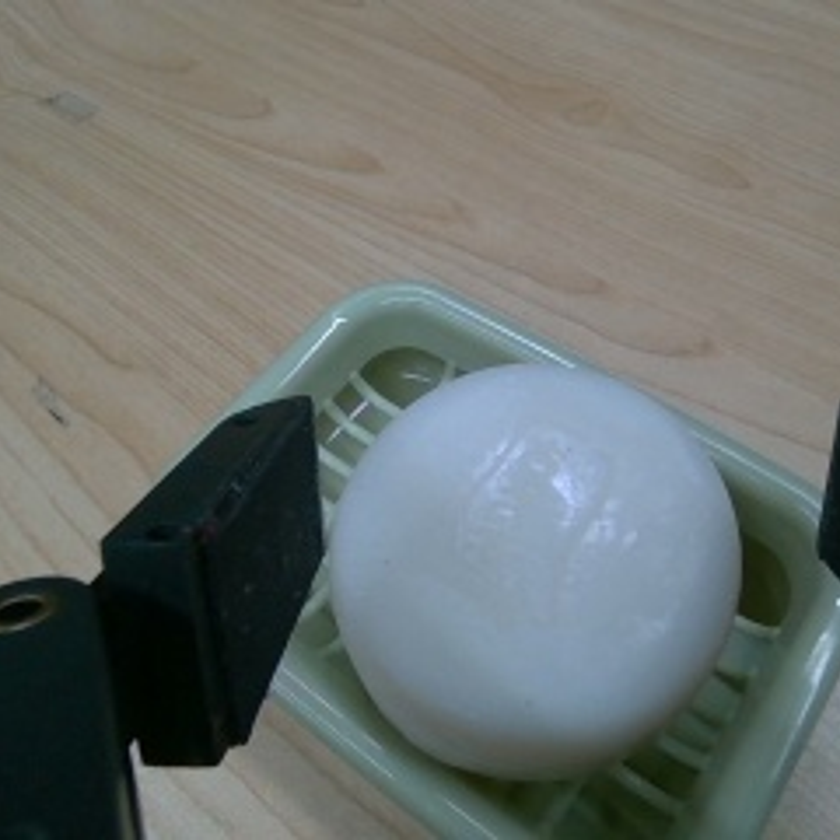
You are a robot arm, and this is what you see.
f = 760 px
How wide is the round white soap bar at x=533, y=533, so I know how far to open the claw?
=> About 0.065 m.
